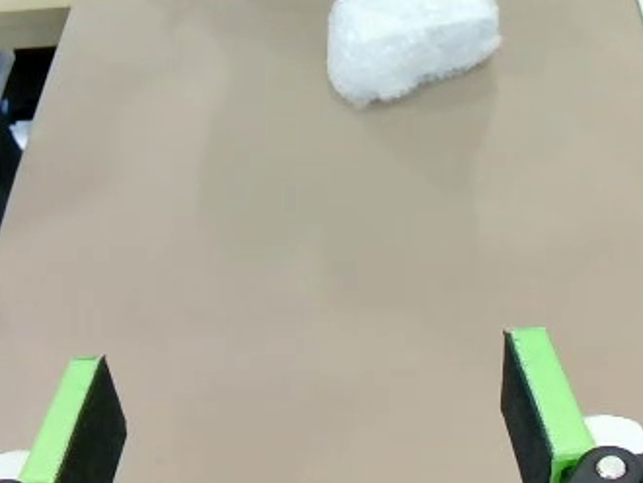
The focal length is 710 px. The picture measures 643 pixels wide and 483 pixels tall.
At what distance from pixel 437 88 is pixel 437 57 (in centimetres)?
4.4

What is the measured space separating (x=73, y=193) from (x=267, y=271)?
0.19 m

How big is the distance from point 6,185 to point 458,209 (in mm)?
580

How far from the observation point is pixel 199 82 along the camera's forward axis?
2.082 ft

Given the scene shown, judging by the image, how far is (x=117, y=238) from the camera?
56.8cm

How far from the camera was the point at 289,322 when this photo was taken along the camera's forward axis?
0.54 m

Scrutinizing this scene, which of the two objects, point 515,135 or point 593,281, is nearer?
point 593,281

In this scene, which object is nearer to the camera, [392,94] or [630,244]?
[630,244]

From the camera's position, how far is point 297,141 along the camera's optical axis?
60.5 centimetres

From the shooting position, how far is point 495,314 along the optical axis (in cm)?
53.4

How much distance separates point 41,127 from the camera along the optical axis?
2.023 feet

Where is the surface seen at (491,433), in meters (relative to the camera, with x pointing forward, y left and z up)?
(0.495, -0.124, -0.141)

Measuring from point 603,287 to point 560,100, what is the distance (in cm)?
18.4

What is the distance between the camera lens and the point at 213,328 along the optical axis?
0.54 meters

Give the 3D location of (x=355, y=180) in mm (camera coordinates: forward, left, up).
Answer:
(587, -29, 51)

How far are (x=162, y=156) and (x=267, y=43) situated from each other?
0.503 feet

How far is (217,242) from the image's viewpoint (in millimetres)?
565

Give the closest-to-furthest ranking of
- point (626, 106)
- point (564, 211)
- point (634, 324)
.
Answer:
point (634, 324) < point (564, 211) < point (626, 106)

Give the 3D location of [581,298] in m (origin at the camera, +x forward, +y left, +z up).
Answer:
(0.536, -0.205, -0.049)

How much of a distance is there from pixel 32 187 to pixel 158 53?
179 mm

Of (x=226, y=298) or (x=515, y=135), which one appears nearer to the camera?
(x=226, y=298)

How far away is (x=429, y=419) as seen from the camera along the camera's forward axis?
0.50 m

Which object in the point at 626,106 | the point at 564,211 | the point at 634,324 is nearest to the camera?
the point at 634,324
